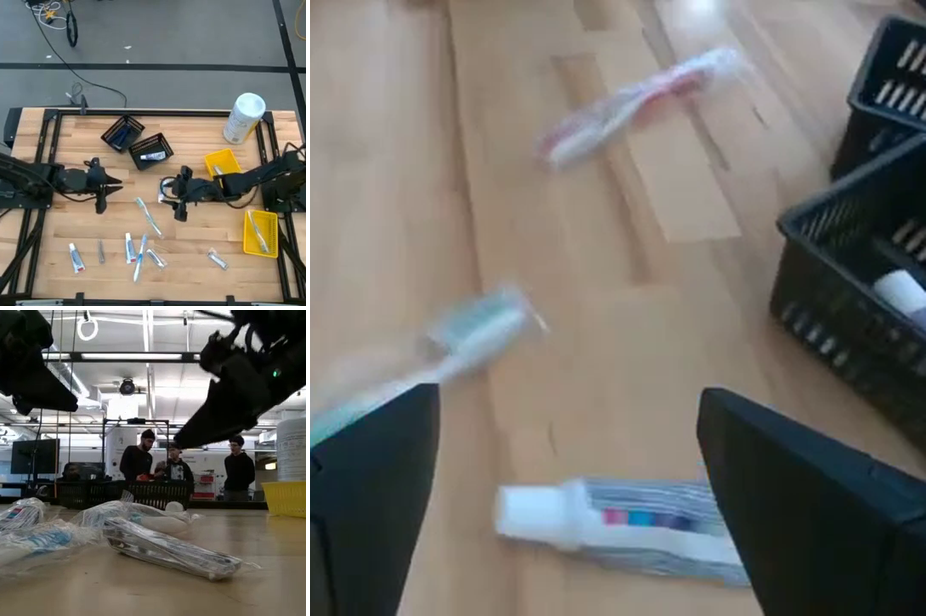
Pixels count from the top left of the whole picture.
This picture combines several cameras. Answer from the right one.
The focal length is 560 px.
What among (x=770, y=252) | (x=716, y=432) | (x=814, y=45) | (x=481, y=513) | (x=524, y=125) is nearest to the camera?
(x=716, y=432)

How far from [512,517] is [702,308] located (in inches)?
5.20

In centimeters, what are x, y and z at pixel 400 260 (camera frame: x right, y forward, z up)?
(-10.0, 24.3, 2.2)

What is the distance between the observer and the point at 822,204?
0.235m

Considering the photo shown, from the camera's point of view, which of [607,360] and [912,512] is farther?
[607,360]

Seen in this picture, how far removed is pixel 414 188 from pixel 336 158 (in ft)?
0.161

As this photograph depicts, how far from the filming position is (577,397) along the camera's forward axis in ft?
0.723

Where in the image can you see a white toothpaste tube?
[618, 512]

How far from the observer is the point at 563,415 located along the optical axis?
214 mm

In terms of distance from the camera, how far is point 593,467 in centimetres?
20.4

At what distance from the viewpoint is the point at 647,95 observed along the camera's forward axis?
337mm

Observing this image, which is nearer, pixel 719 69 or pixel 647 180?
pixel 647 180

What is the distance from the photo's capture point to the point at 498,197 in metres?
0.280

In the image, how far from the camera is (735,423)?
9.4 centimetres

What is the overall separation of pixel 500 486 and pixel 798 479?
0.137 meters

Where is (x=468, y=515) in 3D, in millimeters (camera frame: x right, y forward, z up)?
(-51, 184, -71)

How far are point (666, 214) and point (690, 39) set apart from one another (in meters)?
0.186

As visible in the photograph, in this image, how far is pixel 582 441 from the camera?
0.210m

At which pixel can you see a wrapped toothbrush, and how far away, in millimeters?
(473, 329), 212 millimeters
